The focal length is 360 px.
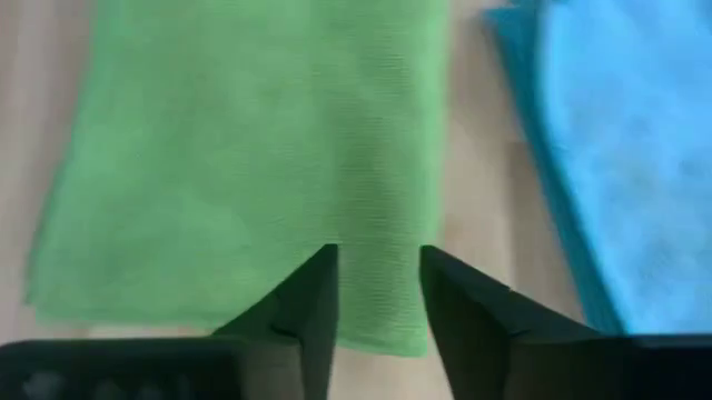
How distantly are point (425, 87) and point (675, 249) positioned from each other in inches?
5.11

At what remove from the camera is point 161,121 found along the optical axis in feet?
0.508

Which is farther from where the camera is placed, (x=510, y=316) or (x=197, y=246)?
(x=197, y=246)

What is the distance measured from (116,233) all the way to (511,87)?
0.607ft

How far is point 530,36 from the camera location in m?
0.158

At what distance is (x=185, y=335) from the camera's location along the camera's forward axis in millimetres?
145

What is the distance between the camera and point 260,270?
5.92 inches

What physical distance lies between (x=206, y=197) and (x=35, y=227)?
0.070m

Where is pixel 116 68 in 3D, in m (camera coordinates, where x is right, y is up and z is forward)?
(-0.104, 0.058, 0.158)

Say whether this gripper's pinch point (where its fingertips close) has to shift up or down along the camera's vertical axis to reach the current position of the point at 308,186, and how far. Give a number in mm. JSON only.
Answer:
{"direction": "up", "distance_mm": 24}

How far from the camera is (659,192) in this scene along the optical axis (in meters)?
0.158

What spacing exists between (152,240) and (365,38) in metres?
0.129

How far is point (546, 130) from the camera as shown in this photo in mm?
158

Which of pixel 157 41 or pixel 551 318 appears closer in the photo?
pixel 551 318

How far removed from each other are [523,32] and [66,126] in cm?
20.3

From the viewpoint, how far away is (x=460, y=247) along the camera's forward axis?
16.1cm

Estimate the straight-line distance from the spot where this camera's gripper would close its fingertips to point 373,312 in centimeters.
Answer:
5.0

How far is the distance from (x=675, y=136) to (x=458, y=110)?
0.322 feet

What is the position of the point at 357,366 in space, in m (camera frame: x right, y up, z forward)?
(0.001, -0.070, 0.151)

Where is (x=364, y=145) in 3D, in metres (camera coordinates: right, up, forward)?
(0.004, 0.024, 0.161)

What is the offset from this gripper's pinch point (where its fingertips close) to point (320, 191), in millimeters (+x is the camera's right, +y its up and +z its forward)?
(-25, 22, 47)

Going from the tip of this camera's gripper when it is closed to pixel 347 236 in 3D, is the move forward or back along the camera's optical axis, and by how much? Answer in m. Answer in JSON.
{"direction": "forward", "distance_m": 0.046}

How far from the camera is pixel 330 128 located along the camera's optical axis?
160 millimetres

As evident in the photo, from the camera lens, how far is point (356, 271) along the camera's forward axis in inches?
6.03
